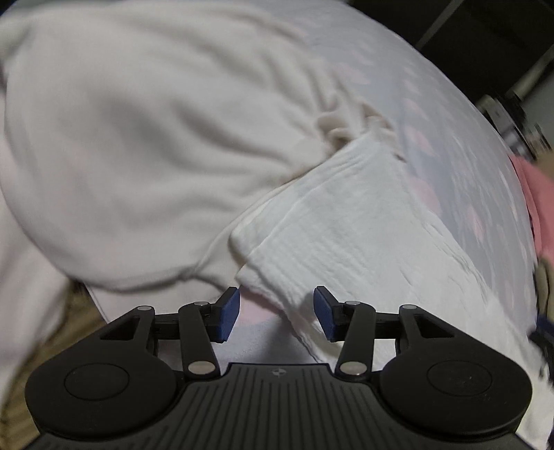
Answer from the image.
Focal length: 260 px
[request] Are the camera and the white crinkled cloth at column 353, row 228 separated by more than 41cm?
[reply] no
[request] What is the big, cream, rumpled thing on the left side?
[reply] It is a piece of soft, bunched-up fabric.
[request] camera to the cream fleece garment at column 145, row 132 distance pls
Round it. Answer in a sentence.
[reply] The cream fleece garment at column 145, row 132 lies at roughly 14cm from the camera.
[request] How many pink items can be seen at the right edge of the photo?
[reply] There is one pink item at the right edge.
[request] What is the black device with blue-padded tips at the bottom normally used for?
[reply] Gripping and picking up objects
